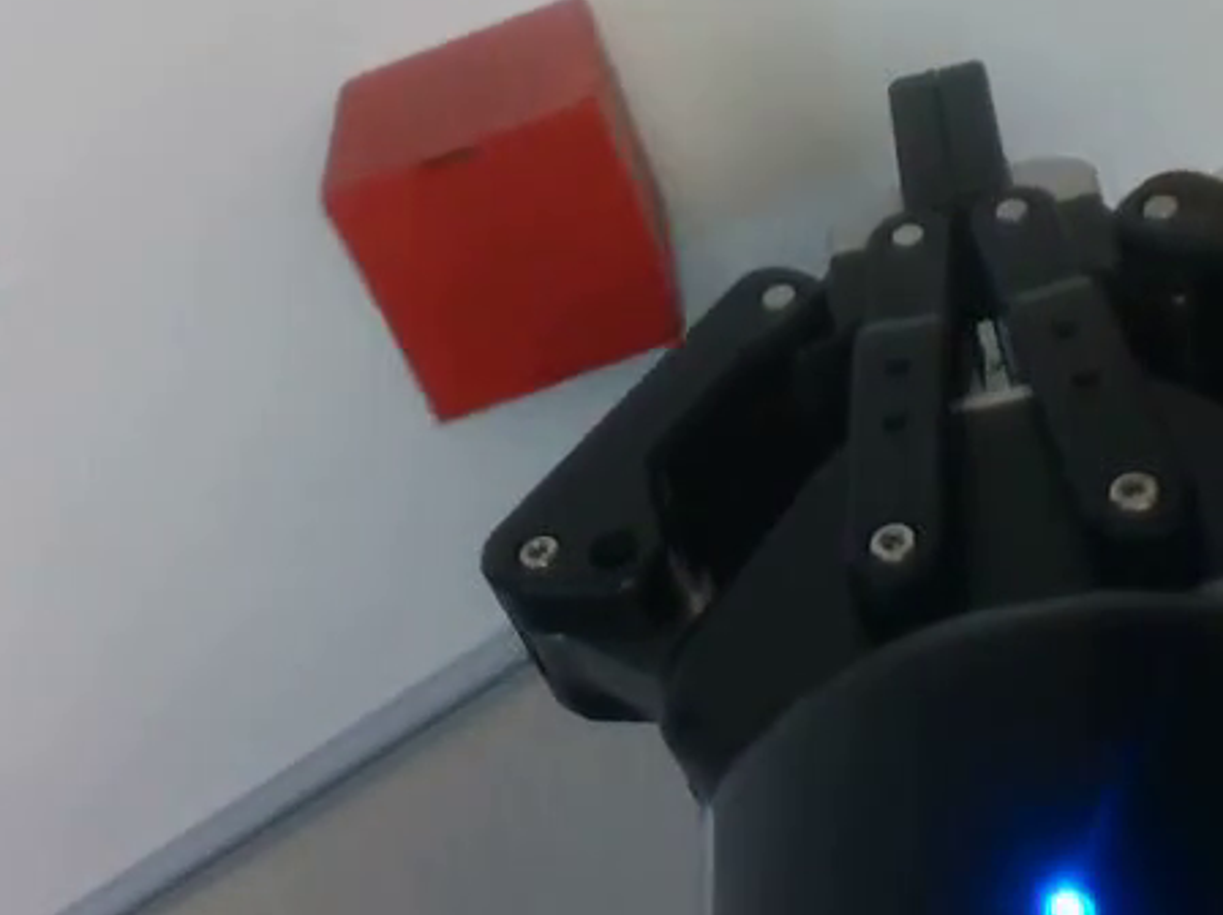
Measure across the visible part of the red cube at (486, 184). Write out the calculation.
Actual size: about 6.6 cm
Endpoints: (435, 49), (561, 381)
Size in pixels = sqrt((561 - 435)^2 + (381 - 49)^2) = 355 px
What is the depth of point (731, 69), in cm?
31.9
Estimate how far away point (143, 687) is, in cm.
38.4
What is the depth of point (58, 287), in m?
0.33
